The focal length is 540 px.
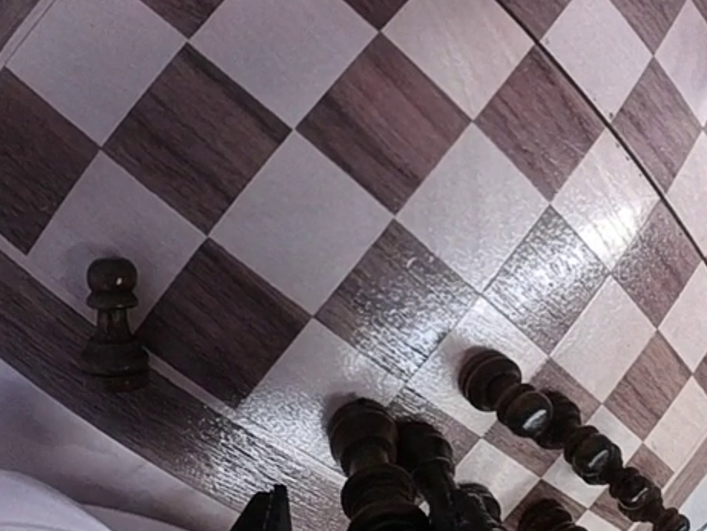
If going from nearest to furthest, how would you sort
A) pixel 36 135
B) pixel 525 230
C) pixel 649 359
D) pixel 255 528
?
pixel 255 528, pixel 36 135, pixel 525 230, pixel 649 359

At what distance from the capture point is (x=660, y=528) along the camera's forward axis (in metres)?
0.148

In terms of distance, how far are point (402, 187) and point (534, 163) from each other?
0.036m

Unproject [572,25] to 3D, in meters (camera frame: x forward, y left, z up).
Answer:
(0.125, -0.058, 0.063)

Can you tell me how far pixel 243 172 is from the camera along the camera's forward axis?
115mm

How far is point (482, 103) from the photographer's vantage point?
12.4 centimetres

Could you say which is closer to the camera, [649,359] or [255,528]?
[255,528]

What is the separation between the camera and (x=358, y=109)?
11.8 cm

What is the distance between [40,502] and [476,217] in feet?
0.442

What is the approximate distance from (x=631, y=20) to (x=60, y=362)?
0.574 feet

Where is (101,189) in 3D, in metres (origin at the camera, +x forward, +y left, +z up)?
(0.108, 0.055, 0.016)

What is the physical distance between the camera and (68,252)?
0.109 metres

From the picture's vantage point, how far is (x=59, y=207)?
10.7cm

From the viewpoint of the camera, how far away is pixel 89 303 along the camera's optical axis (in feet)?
0.347

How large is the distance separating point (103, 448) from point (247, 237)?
85 mm

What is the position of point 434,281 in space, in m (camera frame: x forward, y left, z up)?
(0.131, -0.020, -0.004)

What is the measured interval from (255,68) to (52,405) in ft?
0.364

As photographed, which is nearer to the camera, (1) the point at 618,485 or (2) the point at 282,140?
(2) the point at 282,140

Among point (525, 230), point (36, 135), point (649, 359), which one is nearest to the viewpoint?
point (36, 135)

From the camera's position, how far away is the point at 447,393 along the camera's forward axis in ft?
0.455

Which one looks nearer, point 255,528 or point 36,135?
point 255,528

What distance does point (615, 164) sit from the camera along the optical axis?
13.6cm

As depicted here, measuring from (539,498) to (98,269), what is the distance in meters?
0.144
